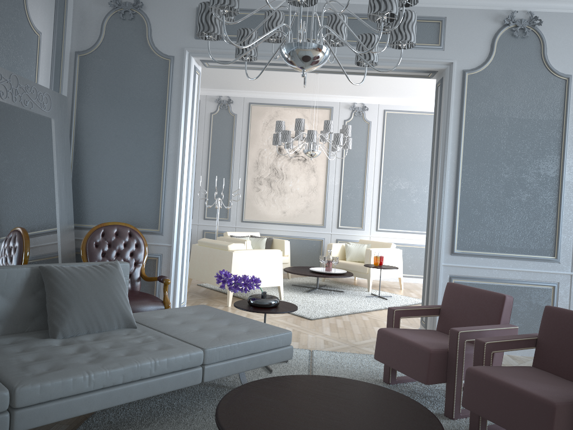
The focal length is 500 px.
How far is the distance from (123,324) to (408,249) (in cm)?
566

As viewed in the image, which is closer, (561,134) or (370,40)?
(370,40)

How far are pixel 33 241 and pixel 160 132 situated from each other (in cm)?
125

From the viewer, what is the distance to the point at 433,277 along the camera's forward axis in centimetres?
388

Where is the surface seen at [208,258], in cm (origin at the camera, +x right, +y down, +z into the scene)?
(-83, 55, 528)

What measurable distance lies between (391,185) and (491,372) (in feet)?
17.9

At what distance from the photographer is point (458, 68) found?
3.86 m

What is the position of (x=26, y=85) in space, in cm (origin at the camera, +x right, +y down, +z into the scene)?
(-177, -82, 337)

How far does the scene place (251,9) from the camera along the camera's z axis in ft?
13.0

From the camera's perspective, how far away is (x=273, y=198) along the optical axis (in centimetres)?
760

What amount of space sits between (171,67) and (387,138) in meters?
4.29

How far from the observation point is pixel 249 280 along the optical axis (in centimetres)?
313

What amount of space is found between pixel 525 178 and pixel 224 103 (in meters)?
4.92

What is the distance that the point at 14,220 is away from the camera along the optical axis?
319 centimetres

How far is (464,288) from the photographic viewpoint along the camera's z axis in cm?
300

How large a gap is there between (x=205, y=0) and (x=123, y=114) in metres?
1.13

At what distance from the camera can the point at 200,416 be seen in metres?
2.37

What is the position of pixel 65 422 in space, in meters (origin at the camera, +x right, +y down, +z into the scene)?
(-1.00, 0.98, 2.24)

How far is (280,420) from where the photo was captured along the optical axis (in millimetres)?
1852

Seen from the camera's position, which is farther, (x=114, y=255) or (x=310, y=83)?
(x=310, y=83)

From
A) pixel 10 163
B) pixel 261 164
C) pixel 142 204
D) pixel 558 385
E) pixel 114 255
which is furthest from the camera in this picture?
pixel 261 164

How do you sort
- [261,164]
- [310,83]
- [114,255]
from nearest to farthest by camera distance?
[114,255]
[310,83]
[261,164]

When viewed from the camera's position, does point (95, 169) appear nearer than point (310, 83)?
Yes
